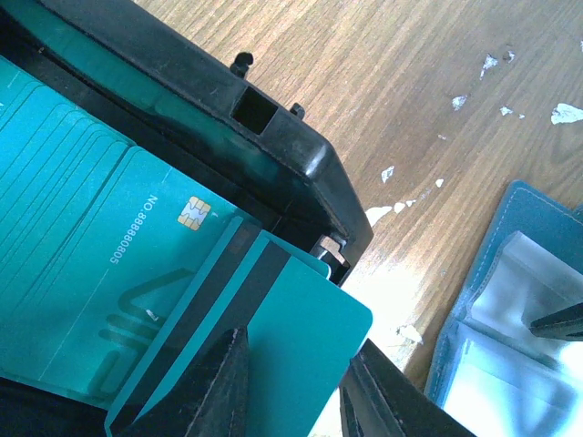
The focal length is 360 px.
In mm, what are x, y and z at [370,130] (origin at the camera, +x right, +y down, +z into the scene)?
(35, -40, 156)

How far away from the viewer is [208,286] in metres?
0.12

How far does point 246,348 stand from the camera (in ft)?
0.31

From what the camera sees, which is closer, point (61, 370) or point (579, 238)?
point (61, 370)

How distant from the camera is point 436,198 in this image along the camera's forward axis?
0.17 meters

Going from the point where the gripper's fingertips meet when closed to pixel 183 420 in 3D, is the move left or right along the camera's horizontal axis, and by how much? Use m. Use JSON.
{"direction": "left", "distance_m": 0.017}

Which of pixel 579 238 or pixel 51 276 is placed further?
pixel 579 238

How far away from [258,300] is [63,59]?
8.8 cm

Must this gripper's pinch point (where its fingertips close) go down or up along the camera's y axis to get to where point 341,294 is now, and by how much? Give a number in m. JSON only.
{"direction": "up", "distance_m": 0.017}

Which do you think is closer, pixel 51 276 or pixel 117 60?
pixel 117 60

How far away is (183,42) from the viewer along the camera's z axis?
0.06 metres

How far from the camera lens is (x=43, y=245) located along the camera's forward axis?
0.11 metres

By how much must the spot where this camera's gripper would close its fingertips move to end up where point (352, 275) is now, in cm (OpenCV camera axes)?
(2.7, -1.1, 6.3)

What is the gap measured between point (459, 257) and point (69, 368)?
16.6cm

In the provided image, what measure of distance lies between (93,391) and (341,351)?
0.09 metres

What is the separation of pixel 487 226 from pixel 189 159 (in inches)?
5.57

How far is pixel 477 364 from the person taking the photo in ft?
0.51

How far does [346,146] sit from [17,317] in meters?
0.14

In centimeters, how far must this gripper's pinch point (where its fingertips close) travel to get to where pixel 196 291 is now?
4.3

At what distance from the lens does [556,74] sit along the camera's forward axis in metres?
0.18

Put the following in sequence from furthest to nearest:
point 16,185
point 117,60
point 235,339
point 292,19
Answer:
1. point 292,19
2. point 16,185
3. point 235,339
4. point 117,60

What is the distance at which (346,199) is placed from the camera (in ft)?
0.29

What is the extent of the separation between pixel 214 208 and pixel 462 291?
0.12 meters

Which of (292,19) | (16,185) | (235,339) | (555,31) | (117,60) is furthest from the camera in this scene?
(555,31)

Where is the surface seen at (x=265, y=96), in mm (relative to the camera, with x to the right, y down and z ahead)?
(-5, -23, 65)

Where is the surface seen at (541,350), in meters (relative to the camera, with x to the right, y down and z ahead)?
(0.127, 0.065, 0.179)

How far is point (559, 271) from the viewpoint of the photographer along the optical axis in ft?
0.56
